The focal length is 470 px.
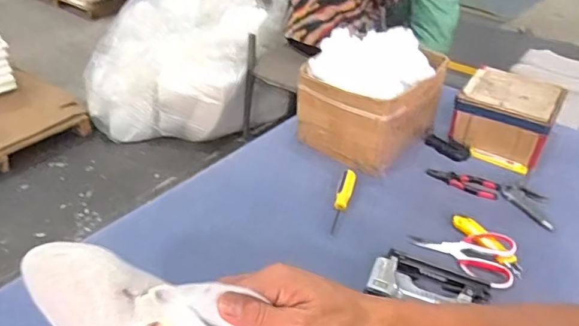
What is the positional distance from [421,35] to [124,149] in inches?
67.56

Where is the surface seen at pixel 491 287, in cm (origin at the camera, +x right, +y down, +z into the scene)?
(35.3, 21.7, 82.5)

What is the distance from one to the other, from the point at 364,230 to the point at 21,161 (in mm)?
2049

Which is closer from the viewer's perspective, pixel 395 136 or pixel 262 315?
pixel 262 315

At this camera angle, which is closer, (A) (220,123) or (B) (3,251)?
(B) (3,251)

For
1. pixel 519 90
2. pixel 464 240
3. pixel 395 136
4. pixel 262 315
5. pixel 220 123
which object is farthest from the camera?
pixel 220 123

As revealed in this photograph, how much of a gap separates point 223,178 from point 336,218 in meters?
0.274

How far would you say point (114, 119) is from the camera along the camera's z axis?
2.399m

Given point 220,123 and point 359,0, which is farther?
point 220,123

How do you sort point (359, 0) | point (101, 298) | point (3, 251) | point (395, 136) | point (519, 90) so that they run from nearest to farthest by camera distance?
point (101, 298), point (395, 136), point (519, 90), point (3, 251), point (359, 0)

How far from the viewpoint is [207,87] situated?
2.201 metres

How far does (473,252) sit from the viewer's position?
88.6 centimetres

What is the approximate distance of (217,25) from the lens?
2.344 metres

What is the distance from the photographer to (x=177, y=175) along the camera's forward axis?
2257mm

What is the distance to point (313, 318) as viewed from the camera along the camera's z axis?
1.106 ft

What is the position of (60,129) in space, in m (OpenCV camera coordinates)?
(-1.171, -0.170, 2.414)

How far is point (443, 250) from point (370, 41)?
0.514m

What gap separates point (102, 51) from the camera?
8.273 feet

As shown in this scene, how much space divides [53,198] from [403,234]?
1.780 meters

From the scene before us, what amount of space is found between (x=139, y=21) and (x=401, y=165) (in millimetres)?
1888

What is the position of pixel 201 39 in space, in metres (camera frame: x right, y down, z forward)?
(-0.420, -0.589, 2.261)

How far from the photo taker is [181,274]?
2.976ft

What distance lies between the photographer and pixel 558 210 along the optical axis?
1.000m
